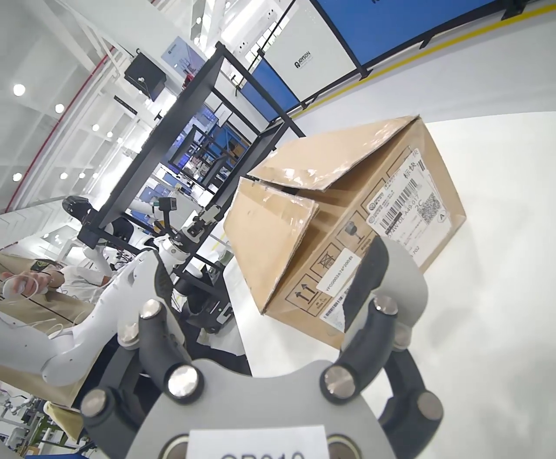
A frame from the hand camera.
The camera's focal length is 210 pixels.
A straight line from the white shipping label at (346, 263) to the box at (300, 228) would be 6.3 centimeters long.
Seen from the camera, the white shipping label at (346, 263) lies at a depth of 21.3 centimeters.
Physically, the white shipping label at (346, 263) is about 5.0 centimeters in length.
